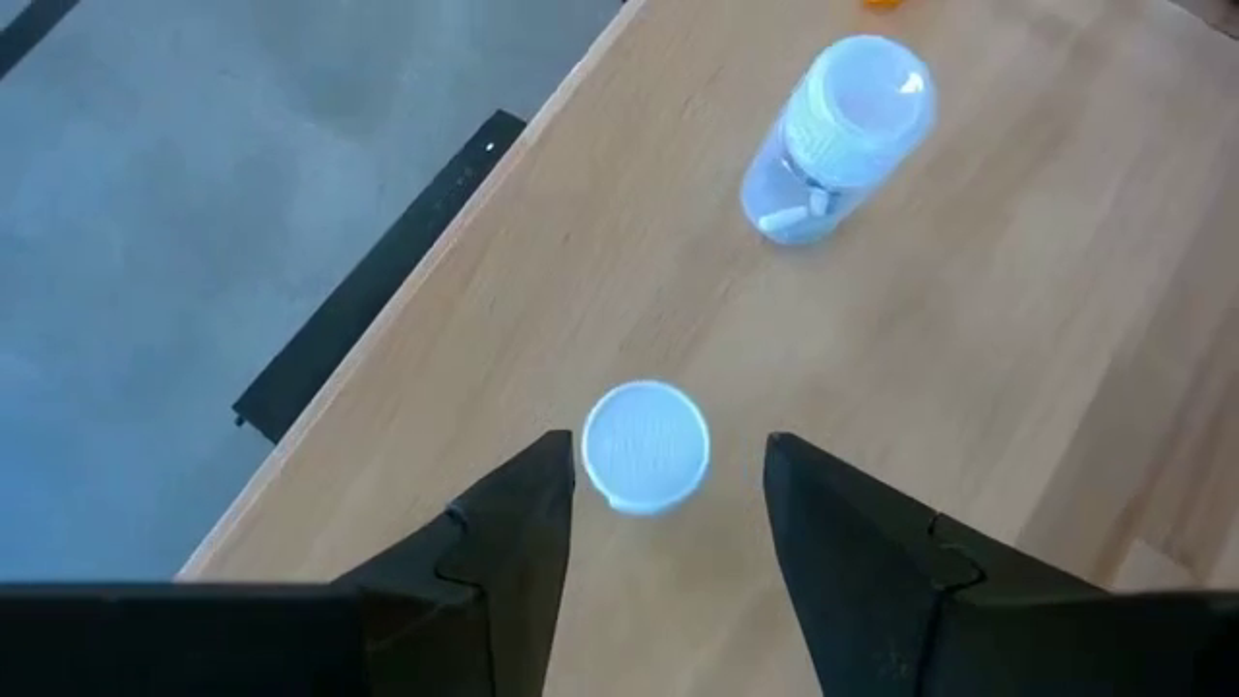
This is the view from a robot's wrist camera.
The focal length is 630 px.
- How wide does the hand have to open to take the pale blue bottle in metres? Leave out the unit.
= 0.031
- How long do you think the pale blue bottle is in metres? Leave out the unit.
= 0.063
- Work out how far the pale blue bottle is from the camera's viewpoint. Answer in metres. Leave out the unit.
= 0.144
